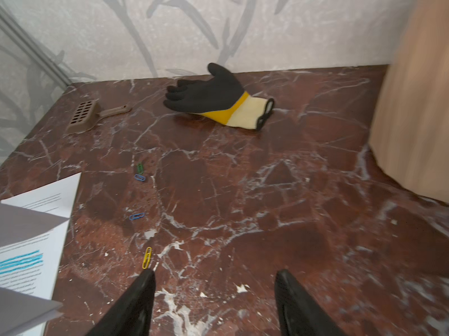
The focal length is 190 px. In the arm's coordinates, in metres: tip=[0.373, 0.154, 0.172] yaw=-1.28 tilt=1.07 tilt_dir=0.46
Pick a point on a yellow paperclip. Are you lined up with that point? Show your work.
Yellow paperclip: pixel (149, 250)
Spot straight below the gripper: (253, 292)
Offset right in the image ≈ -0.150 m
Offset up in the image ≈ 0.050 m
Image right, in the arm's axes = (cos(yaw), sin(yaw)) = (cos(-1.28), sin(-1.28)) = (0.287, -0.958)
Image up, in the arm's axes = (-sin(yaw), cos(yaw)) = (0.958, 0.287)
Move = offset right × image right + offset up × image up = -0.150 × (0.287, -0.958) + 0.050 × (0.958, 0.287) = (0.005, 0.158) m
Target = tip + move = (0.373, 0.154) + (0.005, 0.158) = (0.378, 0.312) m
Distance to move = √(0.005² + 0.158²) = 0.158 m
Lined up (within 0.02 m)? 0.158 ≥ 0.02, so no
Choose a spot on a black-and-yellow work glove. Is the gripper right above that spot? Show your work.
Black-and-yellow work glove: pixel (217, 98)
Spot straight below the gripper: (253, 292)
Offset right in the image ≈ -0.034 m
Offset up in the image ≈ 0.300 m
Image right, in the arm's axes = (cos(yaw), sin(yaw)) = (cos(-1.28), sin(-1.28)) = (0.287, -0.958)
Image up, in the arm's axes = (-sin(yaw), cos(yaw)) = (0.958, 0.287)
Move = offset right × image right + offset up × image up = -0.034 × (0.287, -0.958) + 0.300 × (0.958, 0.287) = (0.278, 0.119) m
Target = tip + move = (0.373, 0.154) + (0.278, 0.119) = (0.651, 0.273) m
Distance to move = √(0.278² + 0.119²) = 0.302 m
Lined up (within 0.02 m)? 0.302 ≥ 0.02, so no
